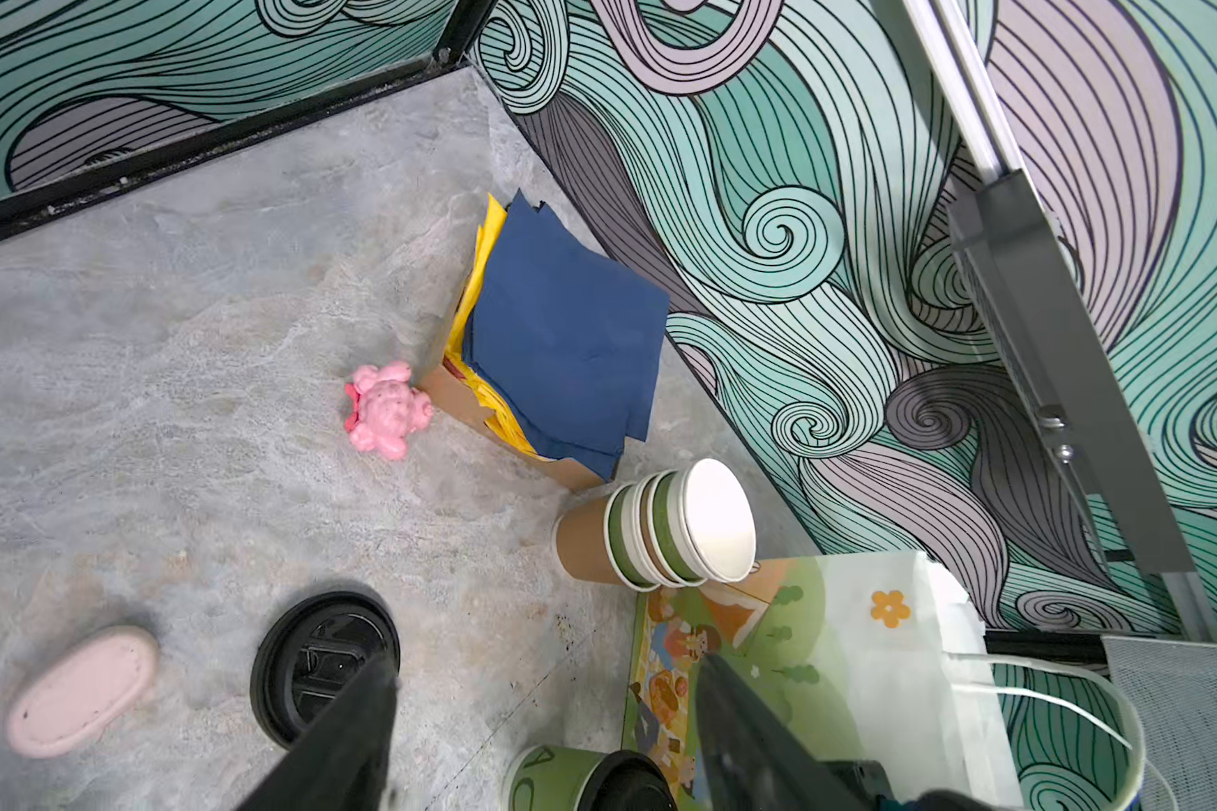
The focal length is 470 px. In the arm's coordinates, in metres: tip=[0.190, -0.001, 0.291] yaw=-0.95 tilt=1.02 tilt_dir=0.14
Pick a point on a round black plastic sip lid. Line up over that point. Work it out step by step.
Round black plastic sip lid: pixel (335, 629)
Where the gripper would land: (281, 635)
Error right in the picture ≈ 0.030 m
Error up in the picture ≈ 0.003 m
Picture right, in the arm's axes = (cos(yaw), sin(yaw)) = (cos(-0.95), sin(-0.95)) = (0.582, -0.813)
Picture up, in the arm's axes = (-sin(yaw), cos(yaw)) = (0.813, 0.582)
Move = error right · picture right + error up · picture up = 0.030 · (0.582, -0.813) + 0.003 · (0.813, 0.582) = (0.020, -0.023) m
New position = tip + move = (0.190, -0.001) + (0.020, -0.023) = (0.210, -0.024) m
Length of the move = √(0.020² + (-0.023)²) = 0.030 m
Lined up to begin with (within 0.02 m)? 0.030 ≥ 0.02, so no
